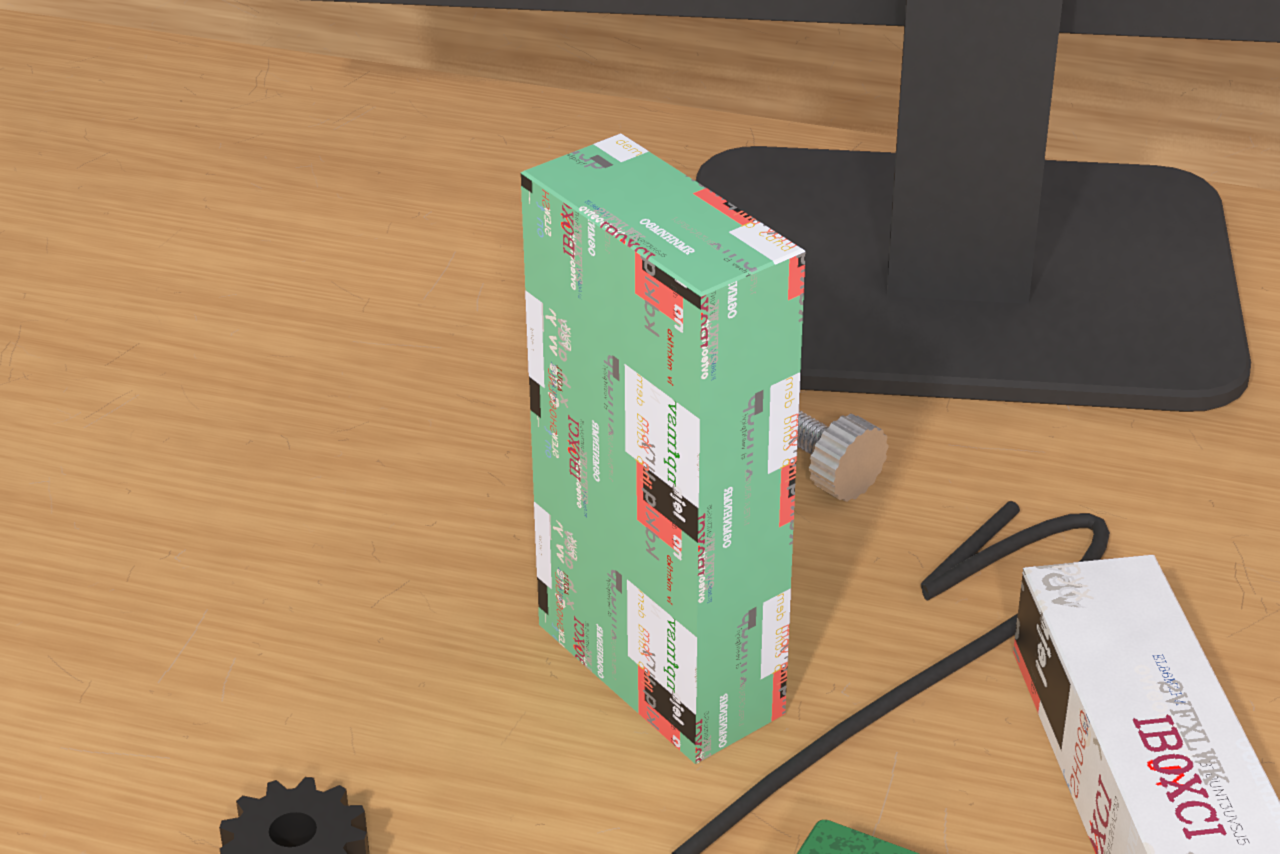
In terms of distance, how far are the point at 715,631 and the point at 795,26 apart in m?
0.562

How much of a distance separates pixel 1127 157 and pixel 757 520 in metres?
0.560

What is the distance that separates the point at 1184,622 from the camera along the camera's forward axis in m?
0.714

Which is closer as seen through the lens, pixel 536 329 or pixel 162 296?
pixel 536 329

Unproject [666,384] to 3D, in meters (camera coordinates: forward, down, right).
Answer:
(0.646, -0.012, 0.007)

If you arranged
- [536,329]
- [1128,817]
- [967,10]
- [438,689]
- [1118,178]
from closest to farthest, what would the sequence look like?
[1128,817]
[536,329]
[438,689]
[967,10]
[1118,178]

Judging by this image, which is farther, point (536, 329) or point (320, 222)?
point (320, 222)

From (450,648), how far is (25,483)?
18.1 centimetres

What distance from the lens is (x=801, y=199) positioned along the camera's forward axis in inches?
38.23

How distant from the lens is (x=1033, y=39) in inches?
33.08

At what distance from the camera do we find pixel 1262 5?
0.851 metres

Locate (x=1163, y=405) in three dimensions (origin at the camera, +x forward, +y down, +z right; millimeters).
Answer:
(862, -8, 194)

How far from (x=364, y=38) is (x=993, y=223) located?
491 mm

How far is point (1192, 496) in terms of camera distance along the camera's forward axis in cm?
82.5

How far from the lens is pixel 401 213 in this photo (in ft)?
3.225

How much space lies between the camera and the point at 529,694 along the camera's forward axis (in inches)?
29.30

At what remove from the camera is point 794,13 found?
0.873 meters
